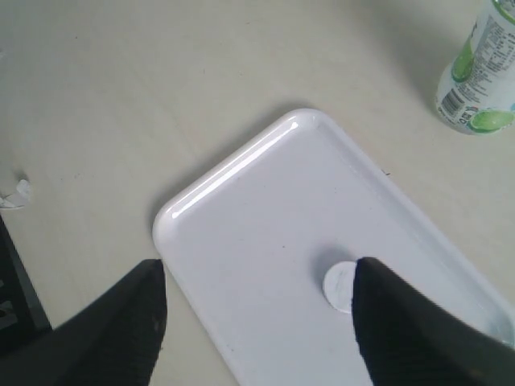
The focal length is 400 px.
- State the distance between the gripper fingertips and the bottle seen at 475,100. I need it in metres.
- It's 0.253 metres.
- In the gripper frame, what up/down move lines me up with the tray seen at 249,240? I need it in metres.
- Shift 0.102 metres down.
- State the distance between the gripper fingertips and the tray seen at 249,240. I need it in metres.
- It's 0.234 metres.
